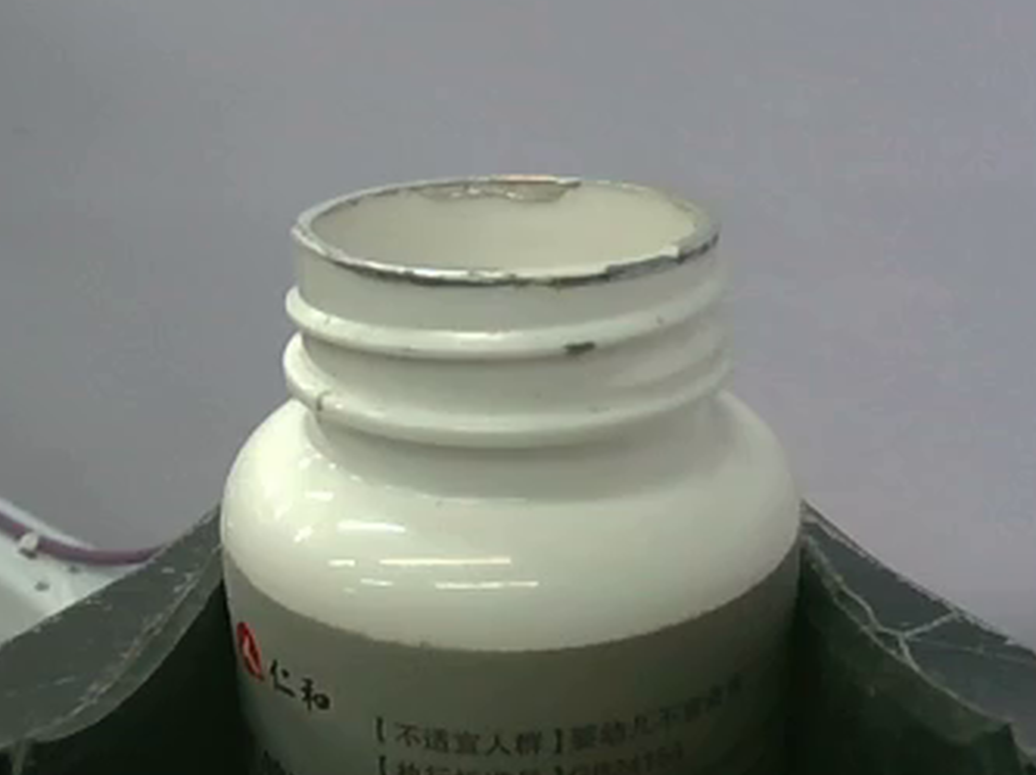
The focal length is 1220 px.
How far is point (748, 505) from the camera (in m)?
0.095
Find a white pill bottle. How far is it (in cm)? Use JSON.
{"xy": [511, 521], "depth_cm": 8.7}
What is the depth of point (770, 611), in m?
0.097
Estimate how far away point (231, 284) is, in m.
0.841
